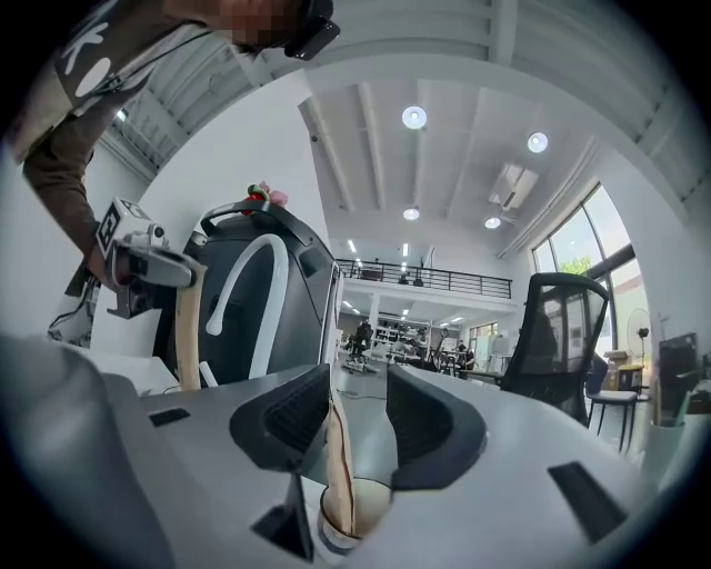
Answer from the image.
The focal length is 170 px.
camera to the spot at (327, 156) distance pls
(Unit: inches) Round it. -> 197 inches.
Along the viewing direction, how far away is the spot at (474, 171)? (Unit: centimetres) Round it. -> 396 centimetres.
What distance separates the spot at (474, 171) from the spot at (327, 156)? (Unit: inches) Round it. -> 192 inches.
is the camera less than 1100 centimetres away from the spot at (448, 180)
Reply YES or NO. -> YES.
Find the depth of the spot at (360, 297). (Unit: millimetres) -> 6839 millimetres.
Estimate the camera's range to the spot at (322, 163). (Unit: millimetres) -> 5323 millimetres.
